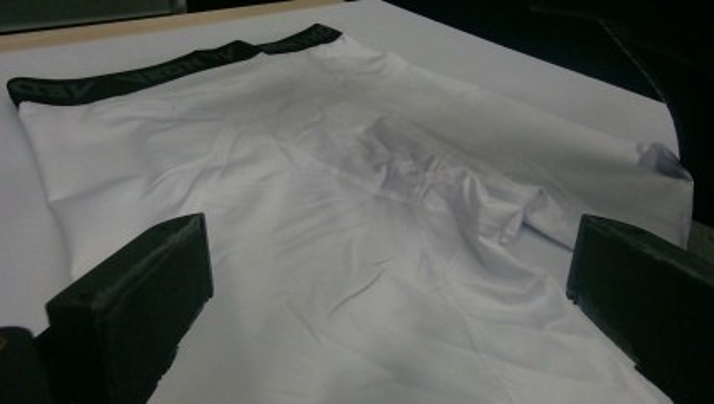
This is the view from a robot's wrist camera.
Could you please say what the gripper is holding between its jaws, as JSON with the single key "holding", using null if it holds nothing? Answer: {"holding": null}
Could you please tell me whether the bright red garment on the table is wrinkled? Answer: The garment is wrinkled, but it is white rather than bright red.
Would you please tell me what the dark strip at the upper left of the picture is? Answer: A garment's waistband
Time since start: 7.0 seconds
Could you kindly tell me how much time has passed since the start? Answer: 7.0 seconds have passed since the start.
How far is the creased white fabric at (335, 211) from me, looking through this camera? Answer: 0.225 m
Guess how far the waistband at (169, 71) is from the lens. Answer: 0.314 m
